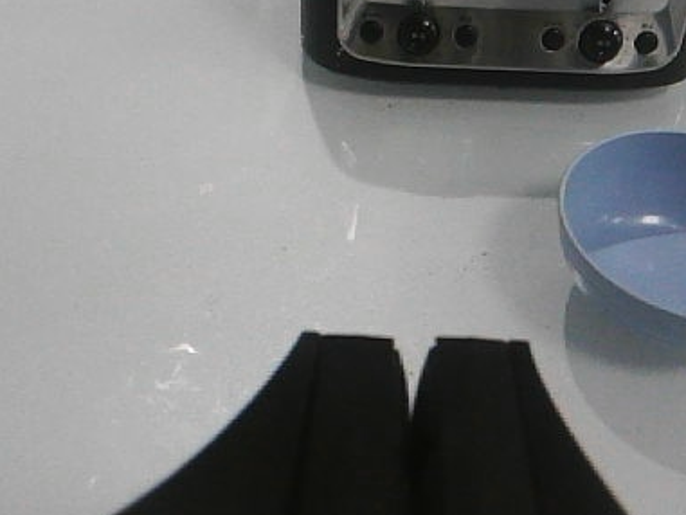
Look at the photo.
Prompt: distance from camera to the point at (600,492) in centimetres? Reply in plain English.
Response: It's roughly 8.4 centimeters from the lens.

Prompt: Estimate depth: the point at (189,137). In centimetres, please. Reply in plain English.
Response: The depth is 56.3 centimeters.

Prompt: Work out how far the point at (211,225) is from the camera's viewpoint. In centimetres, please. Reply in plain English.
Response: Approximately 50.9 centimeters.

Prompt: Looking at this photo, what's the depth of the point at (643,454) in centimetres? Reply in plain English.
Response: It's 40.6 centimeters away.

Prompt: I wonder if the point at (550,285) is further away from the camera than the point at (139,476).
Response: yes

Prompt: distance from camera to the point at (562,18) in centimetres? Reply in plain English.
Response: Looks like 54.6 centimeters.

